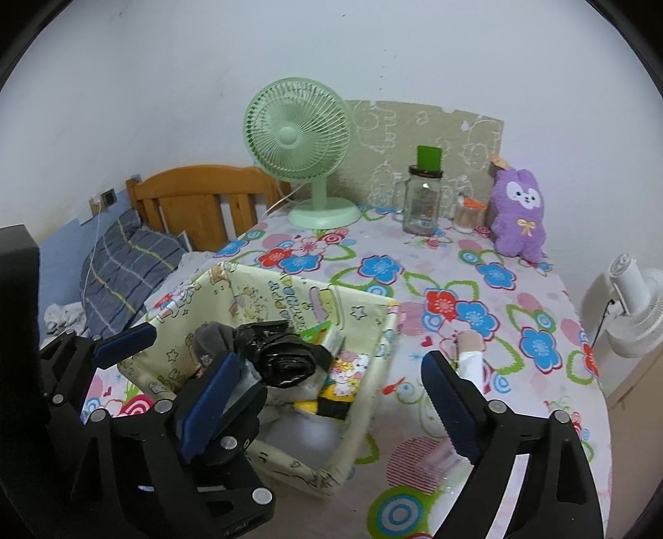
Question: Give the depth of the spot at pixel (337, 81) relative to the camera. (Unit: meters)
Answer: 0.486 m

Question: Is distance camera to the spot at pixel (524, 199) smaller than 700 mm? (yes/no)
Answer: yes

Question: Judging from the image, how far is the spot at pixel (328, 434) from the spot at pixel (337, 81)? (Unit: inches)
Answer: 27.4 in

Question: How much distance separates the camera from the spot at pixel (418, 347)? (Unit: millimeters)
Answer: 283 mm

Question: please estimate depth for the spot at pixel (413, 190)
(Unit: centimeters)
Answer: 46.3 cm

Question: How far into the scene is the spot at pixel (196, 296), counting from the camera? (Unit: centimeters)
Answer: 23.5 cm

